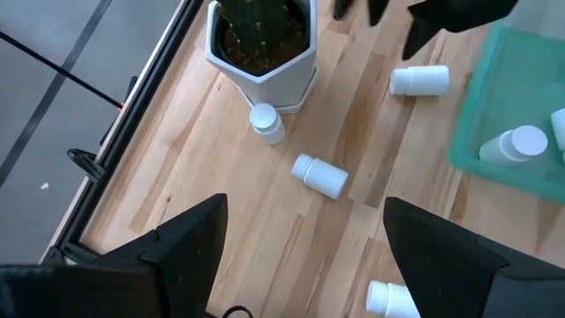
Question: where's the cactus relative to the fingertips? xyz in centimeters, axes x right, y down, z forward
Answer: (-3.8, -16.2, 17.2)

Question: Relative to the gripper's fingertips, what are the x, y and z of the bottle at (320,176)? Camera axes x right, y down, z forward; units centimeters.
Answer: (3.8, 0.0, 26.9)

